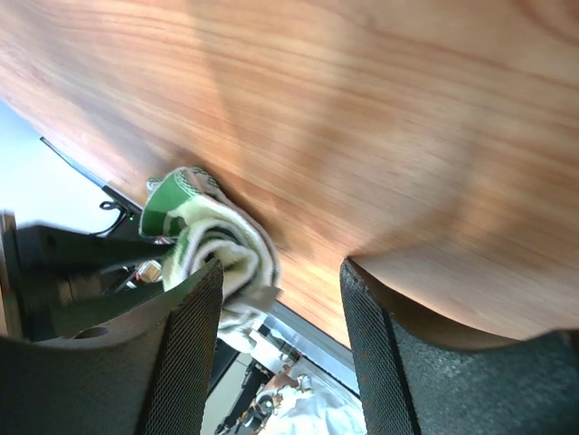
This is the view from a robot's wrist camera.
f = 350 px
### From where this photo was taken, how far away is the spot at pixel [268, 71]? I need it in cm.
Close to 7.8 centimeters.

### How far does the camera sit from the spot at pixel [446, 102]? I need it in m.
That's 0.056 meters.

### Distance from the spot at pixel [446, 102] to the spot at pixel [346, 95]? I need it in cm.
I'd say 2.0 centimeters.

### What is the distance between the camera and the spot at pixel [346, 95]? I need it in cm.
Looks like 6.9 centimeters.

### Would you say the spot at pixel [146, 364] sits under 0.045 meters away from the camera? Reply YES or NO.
NO

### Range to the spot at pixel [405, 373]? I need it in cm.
It's roughly 7.4 centimeters from the lens.

